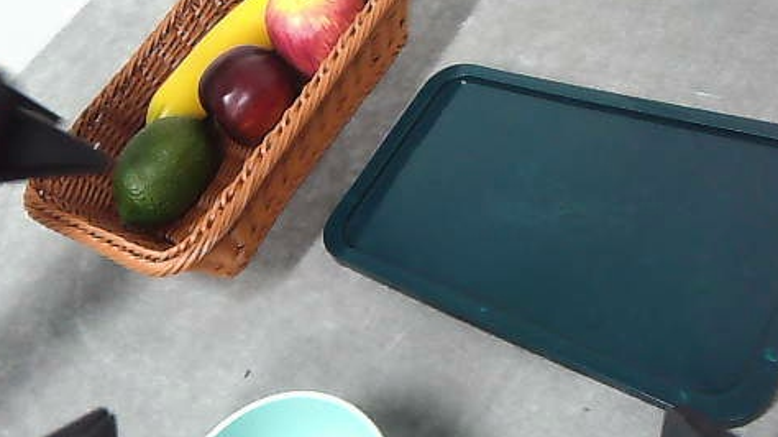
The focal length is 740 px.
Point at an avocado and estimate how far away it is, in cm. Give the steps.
Pixel: (164, 170)
Edges: (166, 119), (166, 222)
Apparent size = 222 - 119 = 103 px
Actual size ≈ 7.1 cm
Depth = focal length × actual size / apparent size = 740 × 7.1 / 103 = 51.0 cm
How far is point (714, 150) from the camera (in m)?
0.393
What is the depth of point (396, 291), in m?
0.429
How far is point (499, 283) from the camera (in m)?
0.401
